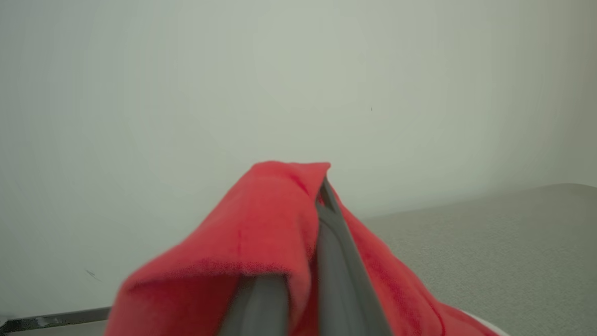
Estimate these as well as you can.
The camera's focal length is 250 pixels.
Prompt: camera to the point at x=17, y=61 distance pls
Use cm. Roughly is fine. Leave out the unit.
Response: 55

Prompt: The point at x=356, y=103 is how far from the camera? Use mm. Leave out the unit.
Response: 739

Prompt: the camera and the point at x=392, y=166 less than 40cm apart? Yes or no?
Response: No.

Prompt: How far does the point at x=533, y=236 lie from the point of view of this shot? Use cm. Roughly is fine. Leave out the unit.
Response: 52

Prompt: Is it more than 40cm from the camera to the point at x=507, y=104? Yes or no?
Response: Yes.

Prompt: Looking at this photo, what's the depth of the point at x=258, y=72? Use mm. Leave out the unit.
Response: 665

